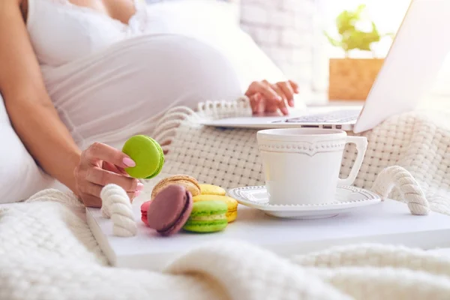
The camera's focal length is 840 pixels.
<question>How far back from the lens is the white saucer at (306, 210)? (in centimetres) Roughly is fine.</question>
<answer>roughly 82cm</answer>
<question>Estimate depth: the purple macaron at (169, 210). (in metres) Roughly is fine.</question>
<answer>roughly 0.78m</answer>
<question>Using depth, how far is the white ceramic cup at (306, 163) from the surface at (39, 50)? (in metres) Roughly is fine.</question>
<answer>roughly 0.81m</answer>
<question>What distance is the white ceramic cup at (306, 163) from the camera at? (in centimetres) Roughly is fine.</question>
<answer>roughly 84cm</answer>
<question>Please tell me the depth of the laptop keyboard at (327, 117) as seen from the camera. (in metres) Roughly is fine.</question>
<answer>roughly 1.29m</answer>
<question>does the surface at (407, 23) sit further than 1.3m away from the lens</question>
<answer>nope</answer>
